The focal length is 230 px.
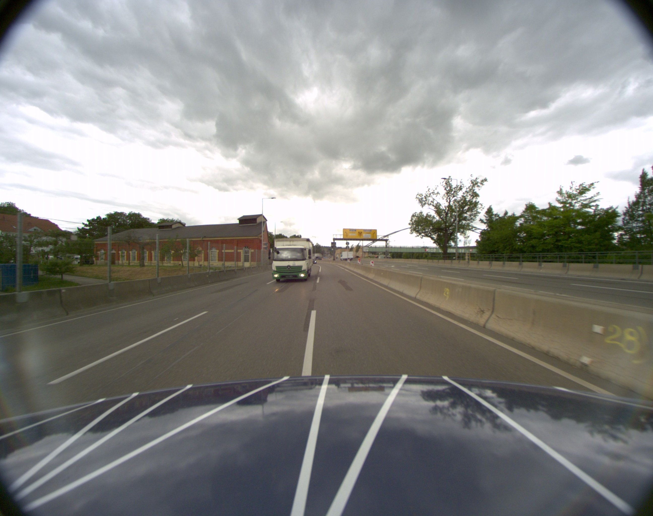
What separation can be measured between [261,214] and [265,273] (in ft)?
66.1

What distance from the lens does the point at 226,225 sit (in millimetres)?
45882

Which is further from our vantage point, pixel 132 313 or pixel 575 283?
pixel 575 283

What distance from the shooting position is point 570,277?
14538 mm

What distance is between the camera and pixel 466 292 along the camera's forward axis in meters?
5.62

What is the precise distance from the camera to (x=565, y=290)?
9945 mm

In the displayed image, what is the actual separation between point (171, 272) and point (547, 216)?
43.0m

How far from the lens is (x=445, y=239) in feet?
142

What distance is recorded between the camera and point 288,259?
1518cm

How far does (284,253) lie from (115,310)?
9660 mm

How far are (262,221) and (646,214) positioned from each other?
44421mm

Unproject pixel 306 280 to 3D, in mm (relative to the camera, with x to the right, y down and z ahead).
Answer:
(-1498, 1424, 16399)

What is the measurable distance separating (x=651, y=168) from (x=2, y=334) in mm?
35455

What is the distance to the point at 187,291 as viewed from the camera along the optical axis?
13.0m

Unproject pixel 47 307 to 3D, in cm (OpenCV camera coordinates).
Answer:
(-803, 134, 658)

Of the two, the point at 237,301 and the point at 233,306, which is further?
the point at 237,301

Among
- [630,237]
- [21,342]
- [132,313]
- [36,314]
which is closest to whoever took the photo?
[21,342]

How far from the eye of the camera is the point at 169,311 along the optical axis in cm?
785

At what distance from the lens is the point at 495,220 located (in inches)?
1067

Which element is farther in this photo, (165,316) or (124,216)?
(124,216)

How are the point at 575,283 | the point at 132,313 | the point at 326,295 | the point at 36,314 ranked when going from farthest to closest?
the point at 575,283
the point at 326,295
the point at 132,313
the point at 36,314

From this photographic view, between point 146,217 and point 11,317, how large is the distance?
93.3 metres

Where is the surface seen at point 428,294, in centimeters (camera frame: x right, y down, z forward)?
(334, 111, 757)
